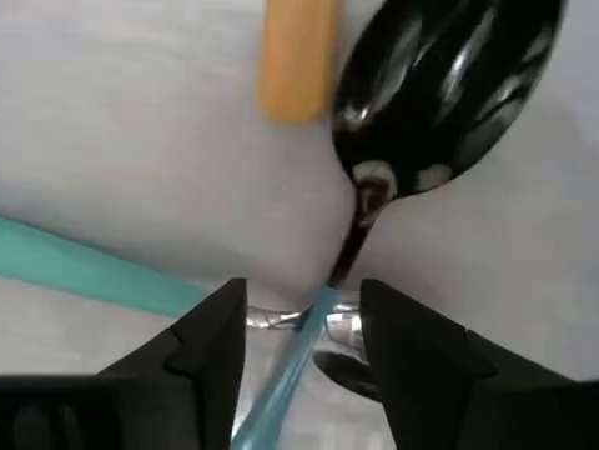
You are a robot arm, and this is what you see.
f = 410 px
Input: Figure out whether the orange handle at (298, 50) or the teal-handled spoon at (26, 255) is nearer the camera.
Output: the orange handle
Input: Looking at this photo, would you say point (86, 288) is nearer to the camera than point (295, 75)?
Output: nope
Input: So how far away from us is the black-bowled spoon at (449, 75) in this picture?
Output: 92 mm
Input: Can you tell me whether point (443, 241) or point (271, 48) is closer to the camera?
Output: point (271, 48)
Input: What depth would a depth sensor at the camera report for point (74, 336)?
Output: 142 mm
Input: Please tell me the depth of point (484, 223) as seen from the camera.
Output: 123 mm
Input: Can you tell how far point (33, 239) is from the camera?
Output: 125 mm
